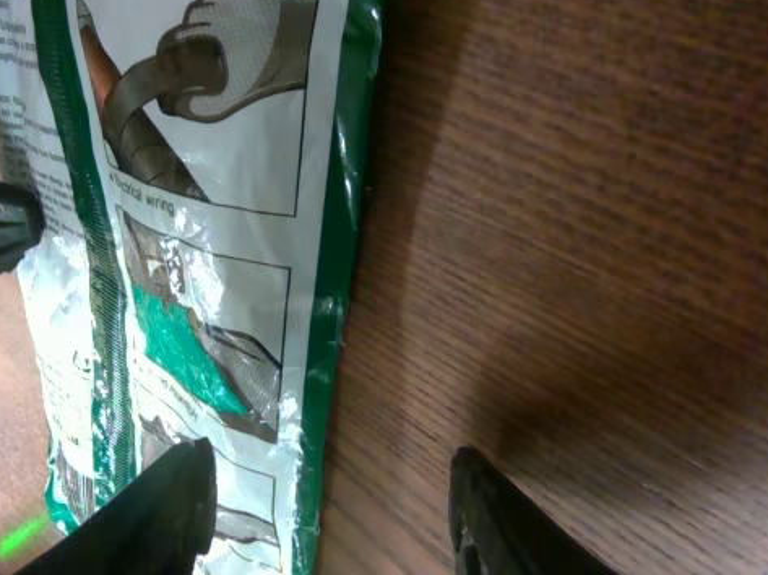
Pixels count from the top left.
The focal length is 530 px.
The hand-frame displacement from the fingertips to the package is 2.4 cm to the left, 6.2 cm up and 2.6 cm forward.
